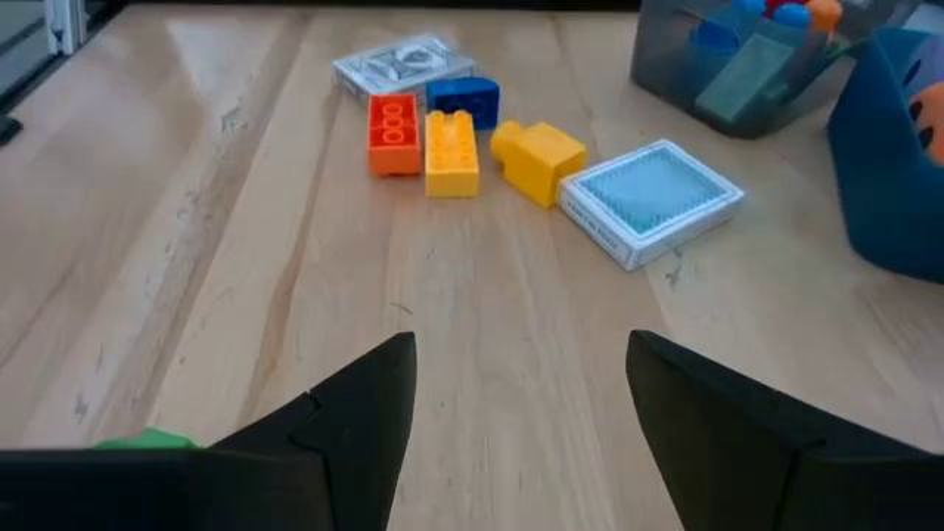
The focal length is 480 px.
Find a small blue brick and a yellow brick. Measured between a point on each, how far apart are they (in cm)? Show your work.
Small blue brick: pixel (463, 93), depth ≈ 32.0 cm
Yellow brick: pixel (450, 154), depth ≈ 29.3 cm
Difference in the image plane ≈ 4.8 cm
Depth difference = 32.0 - 29.3 = 2.7 cm
Distance = sqrt(difference in the image plane^2 + depth difference^2) = sqrt(4.8^2 + 2.7^2) = 5.5 cm
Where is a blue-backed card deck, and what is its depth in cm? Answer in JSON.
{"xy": [651, 198], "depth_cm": 27.5}
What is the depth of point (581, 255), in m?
0.268
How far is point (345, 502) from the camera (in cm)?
6.5
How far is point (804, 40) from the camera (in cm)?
30.4
